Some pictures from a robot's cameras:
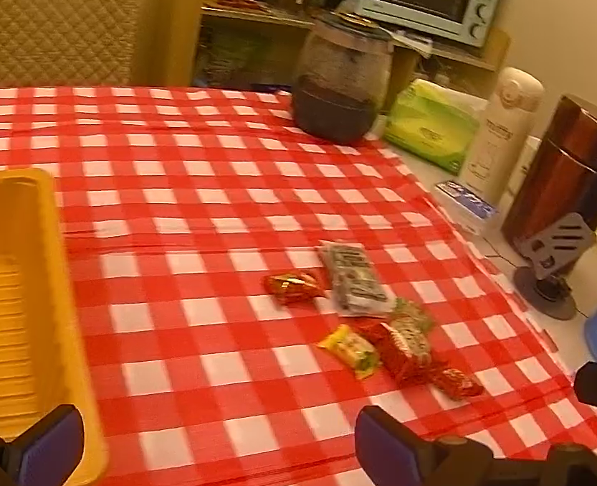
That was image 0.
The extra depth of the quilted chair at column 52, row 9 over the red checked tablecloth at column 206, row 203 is 56 cm.
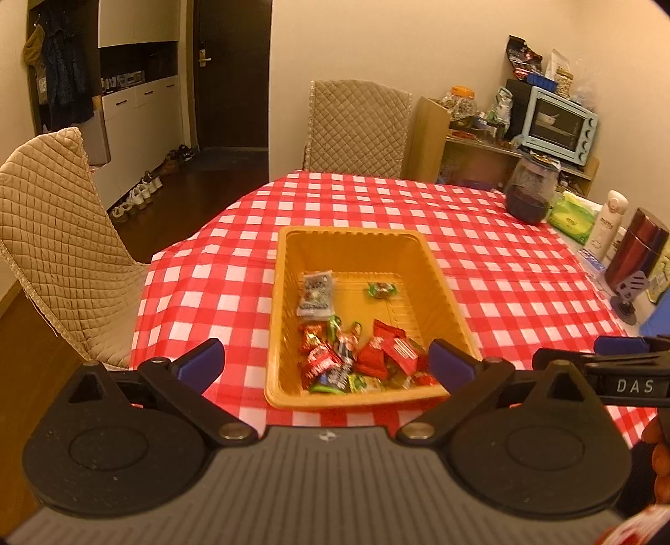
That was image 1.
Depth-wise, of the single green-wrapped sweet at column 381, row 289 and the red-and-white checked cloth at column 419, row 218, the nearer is the single green-wrapped sweet.
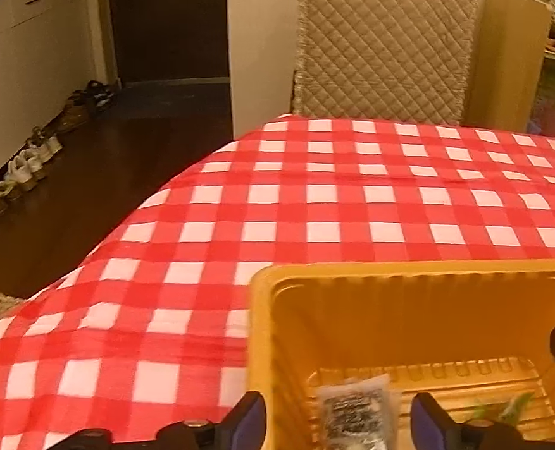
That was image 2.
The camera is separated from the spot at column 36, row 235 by 176 cm.
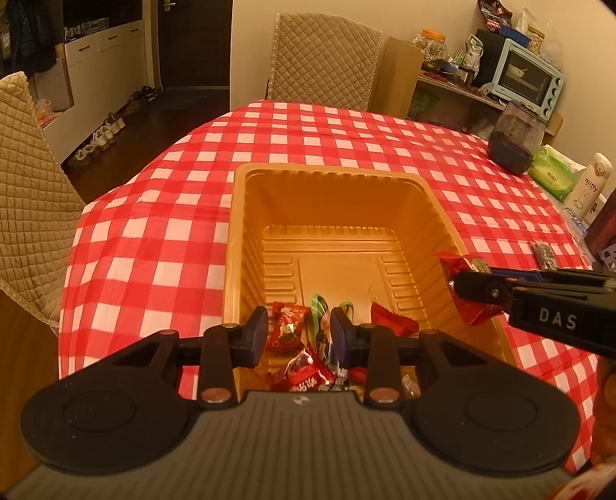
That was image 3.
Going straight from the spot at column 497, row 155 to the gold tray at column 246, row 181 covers 60 cm.
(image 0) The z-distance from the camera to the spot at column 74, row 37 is 115 cm.
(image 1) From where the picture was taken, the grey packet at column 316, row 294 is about 40 cm away.
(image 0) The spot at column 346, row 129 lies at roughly 72 cm from the camera.
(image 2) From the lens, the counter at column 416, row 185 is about 46 cm away.
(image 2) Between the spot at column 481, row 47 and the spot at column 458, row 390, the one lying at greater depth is the spot at column 481, row 47.
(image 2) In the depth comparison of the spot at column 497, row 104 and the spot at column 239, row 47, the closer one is the spot at column 497, row 104.
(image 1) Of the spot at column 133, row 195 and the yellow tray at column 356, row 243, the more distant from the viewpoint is the spot at column 133, row 195.
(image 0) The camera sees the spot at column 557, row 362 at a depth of 47 cm.
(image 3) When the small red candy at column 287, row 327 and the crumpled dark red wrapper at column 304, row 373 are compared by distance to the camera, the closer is the crumpled dark red wrapper.
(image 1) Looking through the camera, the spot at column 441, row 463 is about 5 cm away.
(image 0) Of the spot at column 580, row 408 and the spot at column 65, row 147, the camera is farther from the spot at column 65, row 147.
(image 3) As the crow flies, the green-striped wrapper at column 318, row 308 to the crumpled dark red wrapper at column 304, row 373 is 6 cm.
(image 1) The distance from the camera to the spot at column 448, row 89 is 129 cm.
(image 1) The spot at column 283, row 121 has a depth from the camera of 145 cm.
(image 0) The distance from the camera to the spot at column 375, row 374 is 40 cm.
